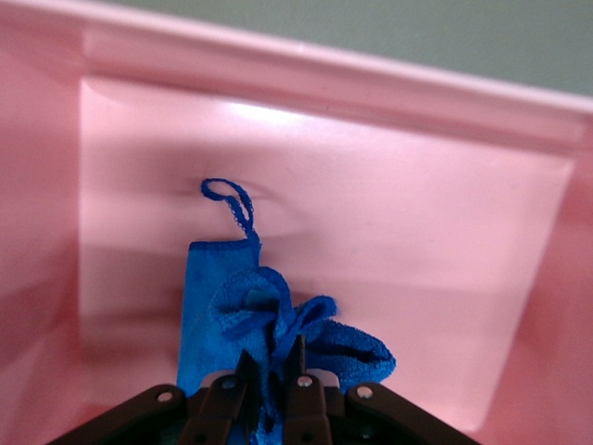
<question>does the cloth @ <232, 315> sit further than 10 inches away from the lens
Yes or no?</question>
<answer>no</answer>
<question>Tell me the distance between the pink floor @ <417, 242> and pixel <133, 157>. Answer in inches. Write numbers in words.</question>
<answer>seven inches</answer>
